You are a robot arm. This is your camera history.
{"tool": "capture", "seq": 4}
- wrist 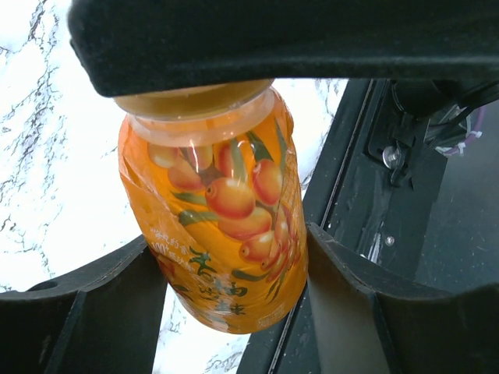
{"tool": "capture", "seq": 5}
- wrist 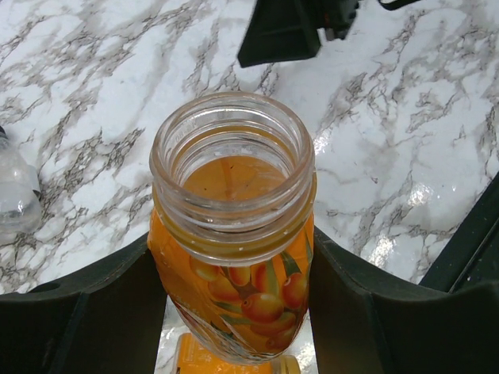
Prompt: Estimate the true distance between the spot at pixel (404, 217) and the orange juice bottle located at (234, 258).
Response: 34 centimeters.

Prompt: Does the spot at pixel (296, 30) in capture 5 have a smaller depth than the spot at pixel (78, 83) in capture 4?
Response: Yes.

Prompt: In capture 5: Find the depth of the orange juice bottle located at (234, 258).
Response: 8 centimeters.

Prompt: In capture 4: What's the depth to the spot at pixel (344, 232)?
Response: 34 centimeters.

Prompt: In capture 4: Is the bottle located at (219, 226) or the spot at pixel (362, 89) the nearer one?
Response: The bottle located at (219, 226).

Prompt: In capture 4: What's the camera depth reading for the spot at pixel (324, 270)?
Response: 11 centimeters.

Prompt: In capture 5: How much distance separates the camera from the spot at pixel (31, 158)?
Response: 40 centimeters.

